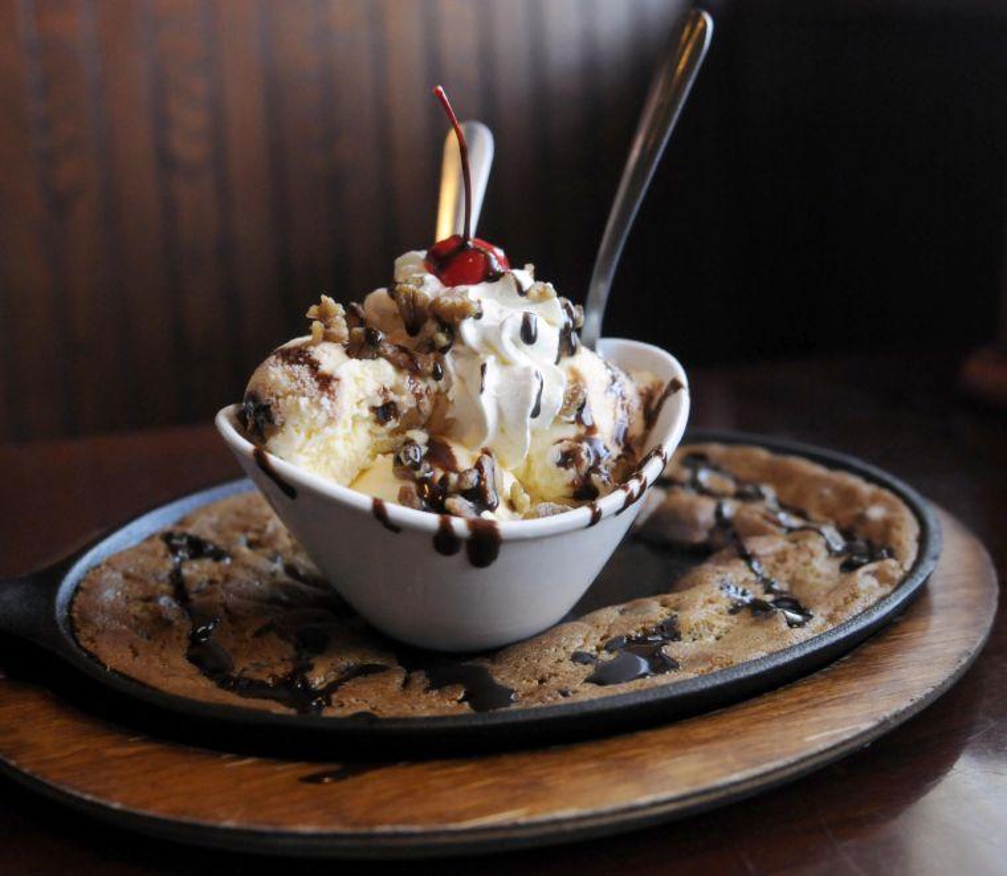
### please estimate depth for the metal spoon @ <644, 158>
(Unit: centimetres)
58.1

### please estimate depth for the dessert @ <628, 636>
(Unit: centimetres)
49.1

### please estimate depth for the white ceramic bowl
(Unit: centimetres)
47.0

